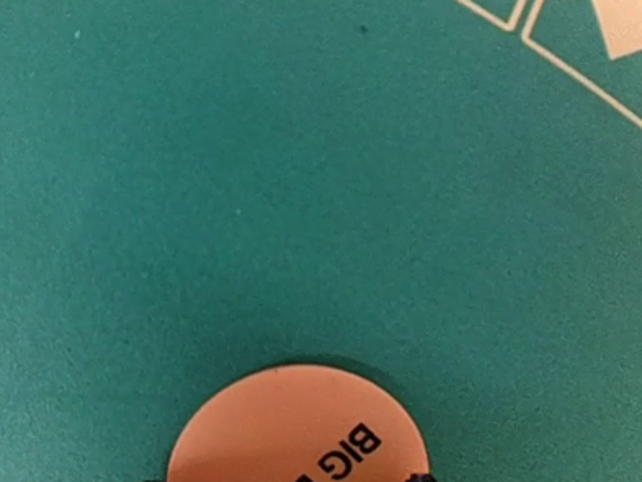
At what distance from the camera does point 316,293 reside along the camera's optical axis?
0.101 meters

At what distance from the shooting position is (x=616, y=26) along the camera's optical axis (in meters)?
0.112

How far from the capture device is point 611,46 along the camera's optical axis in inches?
4.38

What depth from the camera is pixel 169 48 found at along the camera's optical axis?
0.098 m

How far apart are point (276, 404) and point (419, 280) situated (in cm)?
3.4

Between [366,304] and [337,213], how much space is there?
17 millimetres

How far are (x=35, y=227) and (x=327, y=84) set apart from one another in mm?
61

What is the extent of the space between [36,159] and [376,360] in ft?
0.241

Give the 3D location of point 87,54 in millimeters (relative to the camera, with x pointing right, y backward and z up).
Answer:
(-44, -96, 35)

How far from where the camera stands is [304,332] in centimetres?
10.1

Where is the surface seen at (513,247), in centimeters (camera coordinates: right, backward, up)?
(3.8, -10.7, -0.1)

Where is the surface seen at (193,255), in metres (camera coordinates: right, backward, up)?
(-0.023, -0.098, -0.003)

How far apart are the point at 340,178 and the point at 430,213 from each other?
1.8 centimetres

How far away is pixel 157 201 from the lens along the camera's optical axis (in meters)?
0.098

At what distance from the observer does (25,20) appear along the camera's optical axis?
0.094 m

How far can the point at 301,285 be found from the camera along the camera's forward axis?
0.331 ft

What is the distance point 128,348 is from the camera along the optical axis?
3.80 inches
